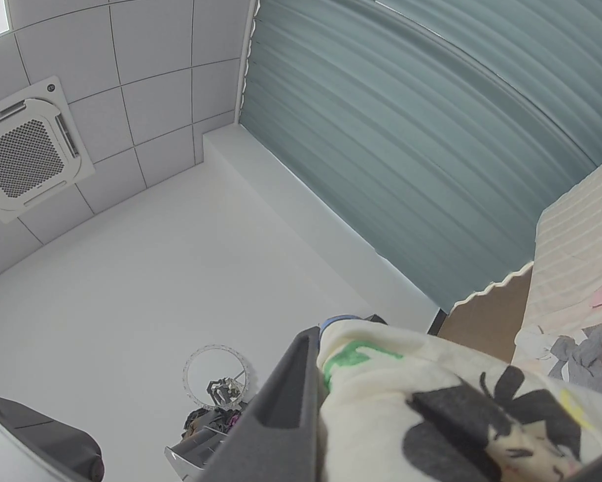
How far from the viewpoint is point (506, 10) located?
0.661 metres

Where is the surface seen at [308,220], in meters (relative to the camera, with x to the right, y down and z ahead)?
(0.066, -0.179, 2.285)

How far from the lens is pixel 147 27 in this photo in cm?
120.0

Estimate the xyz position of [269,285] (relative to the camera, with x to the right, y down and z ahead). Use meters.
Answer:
(-0.278, 0.394, 2.272)

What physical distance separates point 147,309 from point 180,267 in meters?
0.449

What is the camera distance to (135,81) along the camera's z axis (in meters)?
1.476

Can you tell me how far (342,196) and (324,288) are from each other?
862 mm

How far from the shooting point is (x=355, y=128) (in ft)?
5.684

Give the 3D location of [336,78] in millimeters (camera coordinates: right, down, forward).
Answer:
(245, -1149, 1570)

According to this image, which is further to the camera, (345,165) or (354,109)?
(345,165)

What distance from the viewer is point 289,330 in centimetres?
212.6

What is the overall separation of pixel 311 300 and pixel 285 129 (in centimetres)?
159.1

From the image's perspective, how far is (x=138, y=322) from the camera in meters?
1.859

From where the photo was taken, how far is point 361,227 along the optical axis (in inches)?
89.82

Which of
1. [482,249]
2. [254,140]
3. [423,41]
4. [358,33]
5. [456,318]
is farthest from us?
[254,140]

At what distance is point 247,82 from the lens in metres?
2.204

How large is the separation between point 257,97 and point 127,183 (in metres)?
1.539

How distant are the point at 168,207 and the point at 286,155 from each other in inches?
50.71

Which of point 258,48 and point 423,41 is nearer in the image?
point 423,41

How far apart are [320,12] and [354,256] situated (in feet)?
6.388

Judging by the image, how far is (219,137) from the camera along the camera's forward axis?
2.496m

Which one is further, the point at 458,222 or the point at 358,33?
the point at 458,222

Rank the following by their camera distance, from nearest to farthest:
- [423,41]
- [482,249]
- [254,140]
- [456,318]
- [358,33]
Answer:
[423,41], [358,33], [482,249], [456,318], [254,140]
